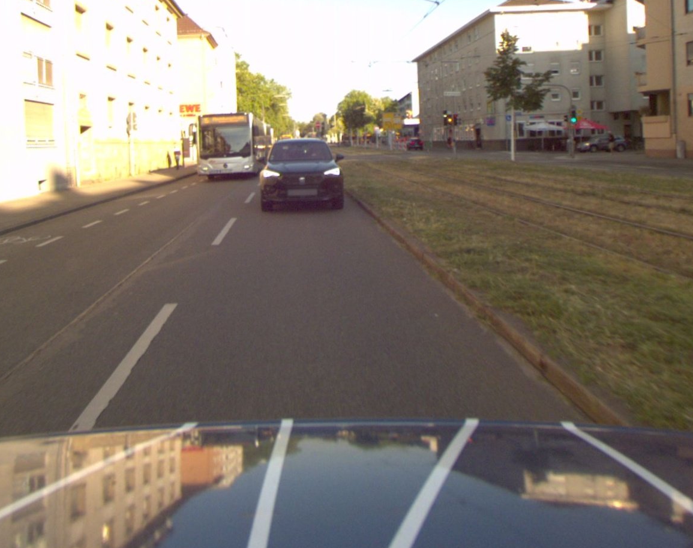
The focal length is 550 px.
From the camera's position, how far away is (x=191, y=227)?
35.8 ft

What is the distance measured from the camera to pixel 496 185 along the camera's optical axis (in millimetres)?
19801

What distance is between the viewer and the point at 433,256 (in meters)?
7.82

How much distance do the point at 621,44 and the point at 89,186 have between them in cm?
5532

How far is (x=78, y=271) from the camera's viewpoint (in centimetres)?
727

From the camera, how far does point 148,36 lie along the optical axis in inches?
1133

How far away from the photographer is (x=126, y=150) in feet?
82.9

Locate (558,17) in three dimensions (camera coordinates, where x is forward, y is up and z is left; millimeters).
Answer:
(55496, 26731, -22153)

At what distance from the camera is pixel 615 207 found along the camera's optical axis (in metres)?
13.1

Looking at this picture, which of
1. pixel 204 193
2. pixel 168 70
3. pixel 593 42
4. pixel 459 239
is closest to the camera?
pixel 459 239

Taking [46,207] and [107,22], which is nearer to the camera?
[46,207]

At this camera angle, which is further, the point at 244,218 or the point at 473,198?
the point at 473,198

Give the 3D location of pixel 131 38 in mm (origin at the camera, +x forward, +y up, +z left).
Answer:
(25615, 12060, 11281)

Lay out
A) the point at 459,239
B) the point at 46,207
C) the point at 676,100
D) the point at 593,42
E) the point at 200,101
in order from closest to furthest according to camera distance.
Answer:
the point at 459,239 < the point at 46,207 < the point at 676,100 < the point at 200,101 < the point at 593,42

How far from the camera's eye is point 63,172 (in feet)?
59.7

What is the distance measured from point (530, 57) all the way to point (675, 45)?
90.4ft

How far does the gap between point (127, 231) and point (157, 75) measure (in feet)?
80.3

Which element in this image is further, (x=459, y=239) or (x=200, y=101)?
(x=200, y=101)

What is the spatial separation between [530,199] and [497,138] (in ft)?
153

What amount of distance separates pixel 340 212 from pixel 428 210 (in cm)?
213

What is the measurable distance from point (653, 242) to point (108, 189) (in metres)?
17.3

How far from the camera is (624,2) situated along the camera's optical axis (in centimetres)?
5355

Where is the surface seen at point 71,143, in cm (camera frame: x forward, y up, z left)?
(1884, 473, 1029)
